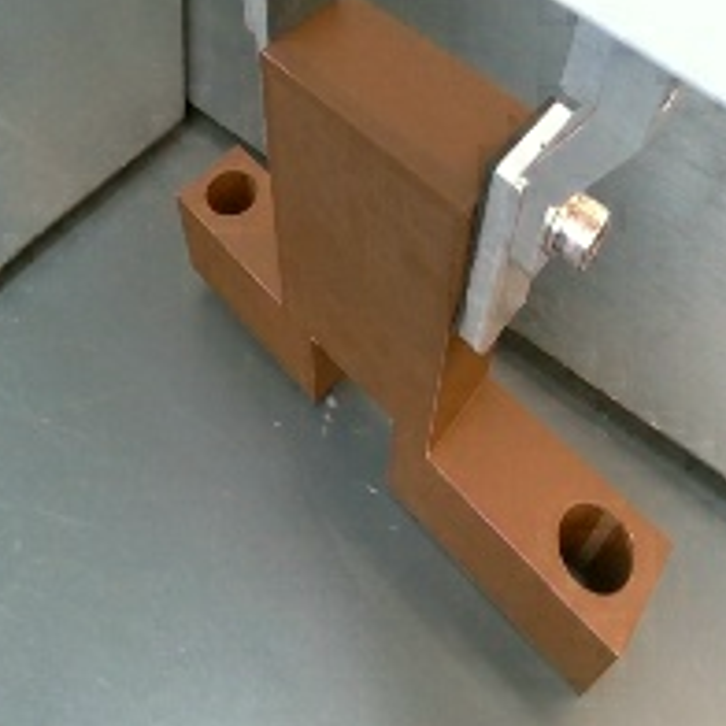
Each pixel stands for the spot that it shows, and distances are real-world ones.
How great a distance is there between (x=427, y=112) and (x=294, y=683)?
122mm

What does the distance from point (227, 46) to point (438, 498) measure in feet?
0.639

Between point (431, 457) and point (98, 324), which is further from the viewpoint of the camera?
point (98, 324)

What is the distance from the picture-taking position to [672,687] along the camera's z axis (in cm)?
16.8

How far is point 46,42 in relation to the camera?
24.4 centimetres

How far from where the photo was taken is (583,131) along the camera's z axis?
101mm

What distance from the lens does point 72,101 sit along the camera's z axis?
0.251 metres

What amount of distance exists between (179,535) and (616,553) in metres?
0.136

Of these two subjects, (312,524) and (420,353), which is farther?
(312,524)

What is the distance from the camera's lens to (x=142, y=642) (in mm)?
172

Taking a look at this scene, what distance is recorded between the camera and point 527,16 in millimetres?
213

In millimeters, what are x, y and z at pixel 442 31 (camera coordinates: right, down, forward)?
(32, -100, 229)

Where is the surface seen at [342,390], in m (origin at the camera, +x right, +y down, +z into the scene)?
(-0.008, 0.008, 0.215)

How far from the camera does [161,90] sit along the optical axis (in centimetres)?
27.7

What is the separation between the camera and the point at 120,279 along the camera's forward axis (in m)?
0.241

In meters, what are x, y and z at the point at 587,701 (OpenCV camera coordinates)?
(0.062, 0.071, 0.166)

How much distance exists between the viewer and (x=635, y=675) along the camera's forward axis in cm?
16.9

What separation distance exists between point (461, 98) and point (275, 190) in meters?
0.060

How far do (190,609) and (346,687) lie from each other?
0.164 ft

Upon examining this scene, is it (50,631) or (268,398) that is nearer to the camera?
(50,631)

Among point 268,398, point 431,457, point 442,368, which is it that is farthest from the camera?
point 268,398

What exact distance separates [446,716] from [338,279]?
0.316ft

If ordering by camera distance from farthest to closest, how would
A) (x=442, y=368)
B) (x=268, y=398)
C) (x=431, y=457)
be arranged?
(x=268, y=398) → (x=431, y=457) → (x=442, y=368)
